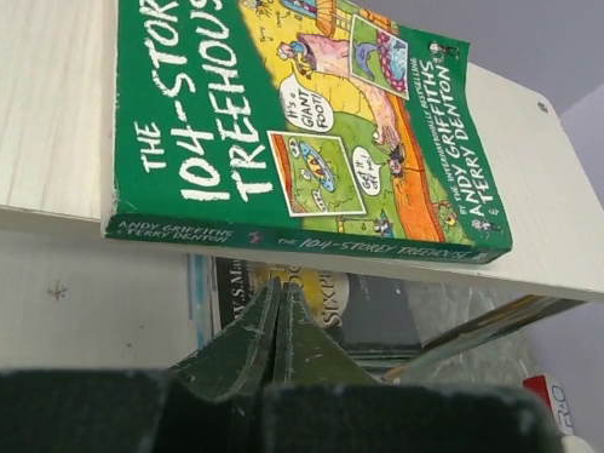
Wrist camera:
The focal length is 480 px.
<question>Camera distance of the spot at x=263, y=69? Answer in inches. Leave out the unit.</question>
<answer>8.1</answer>
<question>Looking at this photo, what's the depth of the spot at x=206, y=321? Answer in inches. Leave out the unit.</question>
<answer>16.7</answer>
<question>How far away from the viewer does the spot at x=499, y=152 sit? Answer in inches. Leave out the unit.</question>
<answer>13.3</answer>
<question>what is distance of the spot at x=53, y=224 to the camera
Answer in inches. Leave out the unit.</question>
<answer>6.4</answer>
